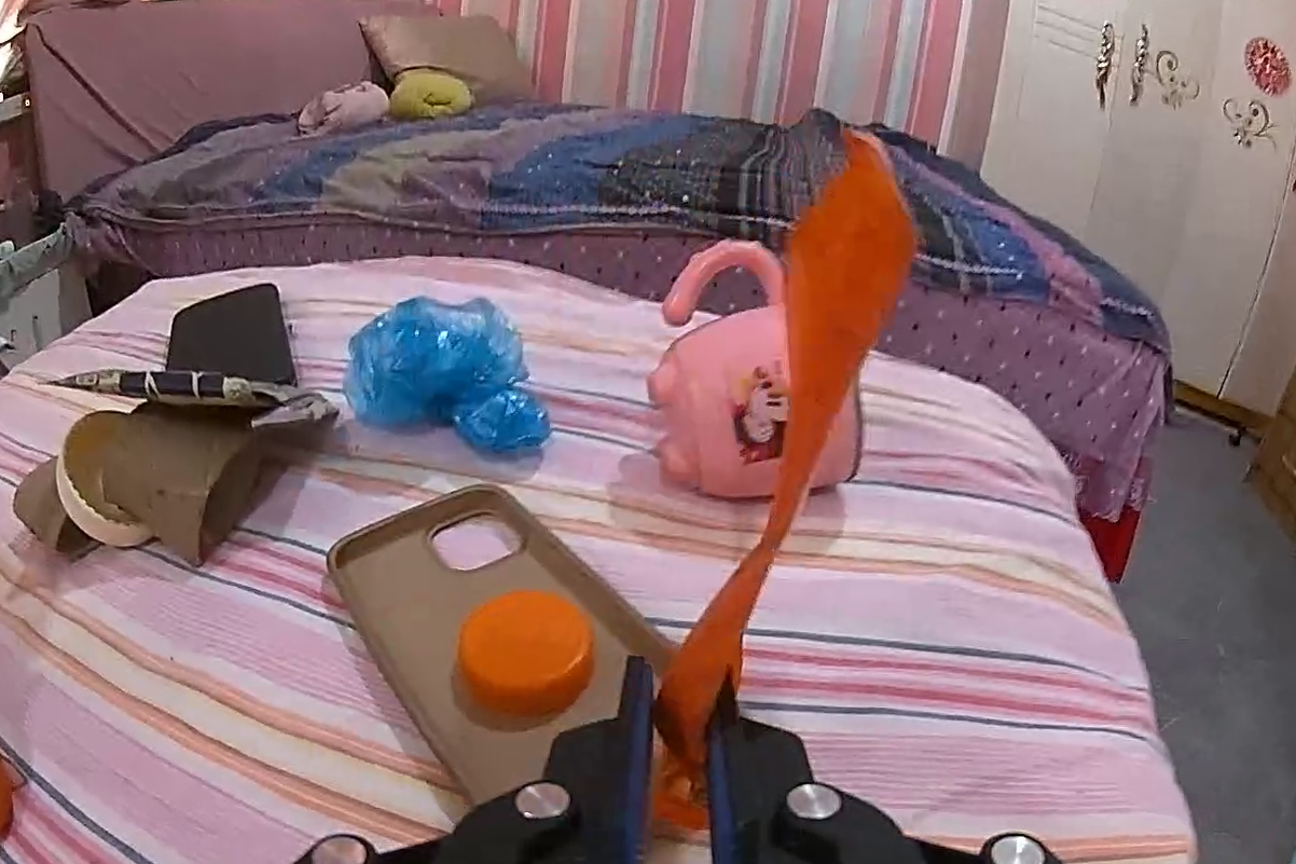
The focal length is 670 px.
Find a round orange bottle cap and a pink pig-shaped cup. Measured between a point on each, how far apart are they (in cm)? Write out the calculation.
Round orange bottle cap: at (526, 656), depth ≈ 18.0 cm
Pink pig-shaped cup: at (758, 408), depth ≈ 23.9 cm
Difference in the image plane ≈ 10.6 cm
Depth difference = 23.9 - 18.0 = 5.9 cm
Total distance = sqrt(difference in the image plane^2 + depth difference^2) = sqrt(10.6^2 + 5.9^2) = 12.1 cm
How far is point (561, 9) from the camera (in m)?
2.233
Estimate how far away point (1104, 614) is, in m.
0.237
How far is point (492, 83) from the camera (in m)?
2.139
